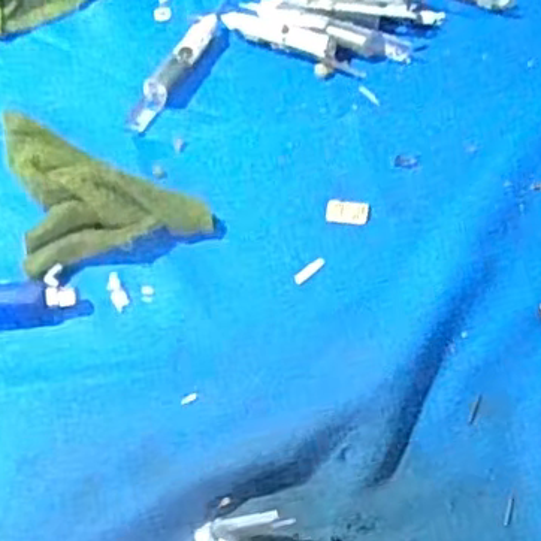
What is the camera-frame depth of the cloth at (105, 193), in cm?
53.4
